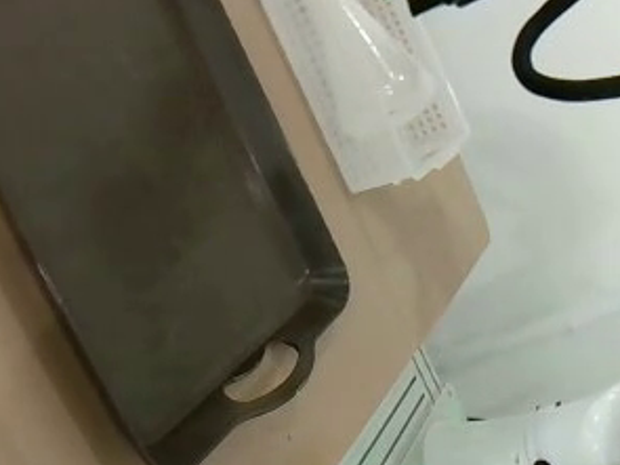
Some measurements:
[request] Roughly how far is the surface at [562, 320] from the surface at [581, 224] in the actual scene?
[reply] ~0.247m
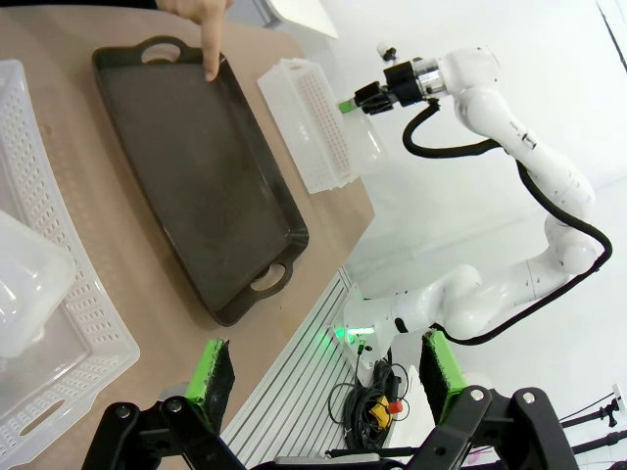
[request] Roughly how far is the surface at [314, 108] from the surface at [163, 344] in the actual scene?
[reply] ~0.684m
